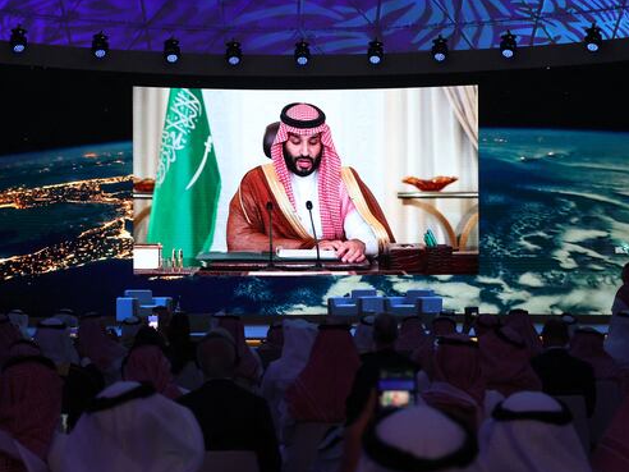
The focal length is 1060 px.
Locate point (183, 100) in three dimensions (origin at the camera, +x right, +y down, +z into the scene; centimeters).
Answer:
(-192, -199, 1557)

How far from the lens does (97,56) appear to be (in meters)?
14.4

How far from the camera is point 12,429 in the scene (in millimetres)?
3441

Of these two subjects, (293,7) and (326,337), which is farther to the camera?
(293,7)

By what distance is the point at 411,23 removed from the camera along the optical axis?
15913 mm

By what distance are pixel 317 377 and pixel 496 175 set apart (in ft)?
38.4

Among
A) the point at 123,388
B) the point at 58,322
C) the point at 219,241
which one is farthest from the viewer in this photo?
the point at 219,241

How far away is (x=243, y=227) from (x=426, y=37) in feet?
13.4

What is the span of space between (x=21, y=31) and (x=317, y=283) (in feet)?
18.5

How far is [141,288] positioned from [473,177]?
17.1 ft

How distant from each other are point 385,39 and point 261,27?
1.89 meters

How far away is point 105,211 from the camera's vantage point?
1612 cm

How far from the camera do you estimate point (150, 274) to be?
49.8ft

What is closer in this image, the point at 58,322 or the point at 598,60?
the point at 58,322

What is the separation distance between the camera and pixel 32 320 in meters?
15.7

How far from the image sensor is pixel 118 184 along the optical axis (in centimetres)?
1632

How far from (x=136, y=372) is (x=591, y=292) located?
456 inches

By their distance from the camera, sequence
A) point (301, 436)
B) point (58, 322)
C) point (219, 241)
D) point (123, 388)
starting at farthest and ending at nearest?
point (219, 241), point (58, 322), point (301, 436), point (123, 388)

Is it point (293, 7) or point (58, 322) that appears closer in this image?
point (58, 322)

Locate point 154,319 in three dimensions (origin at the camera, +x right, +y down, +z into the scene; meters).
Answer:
(-2.19, 1.13, 14.37)

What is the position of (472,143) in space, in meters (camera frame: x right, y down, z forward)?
(2.29, -1.33, 15.40)

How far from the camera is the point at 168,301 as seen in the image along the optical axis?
1446 cm

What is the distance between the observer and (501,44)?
14679 millimetres
